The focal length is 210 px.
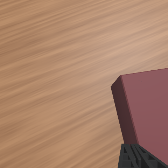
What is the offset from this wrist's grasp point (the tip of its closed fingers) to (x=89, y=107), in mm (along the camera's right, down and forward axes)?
(-27, -28, 42)

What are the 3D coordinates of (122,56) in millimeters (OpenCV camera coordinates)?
(38, -27, 206)

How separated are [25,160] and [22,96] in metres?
0.053

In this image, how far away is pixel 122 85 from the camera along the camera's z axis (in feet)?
0.534

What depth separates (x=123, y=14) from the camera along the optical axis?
8.72 inches

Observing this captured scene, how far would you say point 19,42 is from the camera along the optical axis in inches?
7.79

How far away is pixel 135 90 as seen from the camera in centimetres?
16.2

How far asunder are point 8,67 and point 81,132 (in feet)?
0.285

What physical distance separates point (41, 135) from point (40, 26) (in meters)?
0.103

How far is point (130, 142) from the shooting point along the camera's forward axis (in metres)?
0.164

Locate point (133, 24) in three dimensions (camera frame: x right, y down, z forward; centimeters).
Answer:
(5.2, -6.2, 21.9)

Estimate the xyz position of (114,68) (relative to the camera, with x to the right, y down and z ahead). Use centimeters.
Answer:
(2.9, -1.5, 20.2)

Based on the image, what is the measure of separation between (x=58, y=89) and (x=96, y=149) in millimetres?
61

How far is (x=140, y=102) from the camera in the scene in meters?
0.159

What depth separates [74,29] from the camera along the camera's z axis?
209 millimetres

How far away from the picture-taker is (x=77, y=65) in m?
0.198

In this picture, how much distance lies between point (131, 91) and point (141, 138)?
0.035 m

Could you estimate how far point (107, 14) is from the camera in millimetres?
219

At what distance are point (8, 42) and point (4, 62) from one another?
1.9 cm
